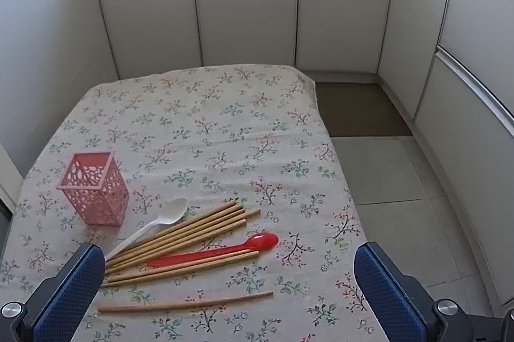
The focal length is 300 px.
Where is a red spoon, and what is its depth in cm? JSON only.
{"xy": [264, 240], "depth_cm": 41.9}
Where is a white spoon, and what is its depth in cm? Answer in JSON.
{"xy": [169, 214], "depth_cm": 45.4}
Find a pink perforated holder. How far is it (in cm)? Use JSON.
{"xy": [100, 192], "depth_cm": 38.6}
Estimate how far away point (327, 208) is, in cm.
45.3
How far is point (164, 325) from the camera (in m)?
0.34
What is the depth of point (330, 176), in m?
0.50
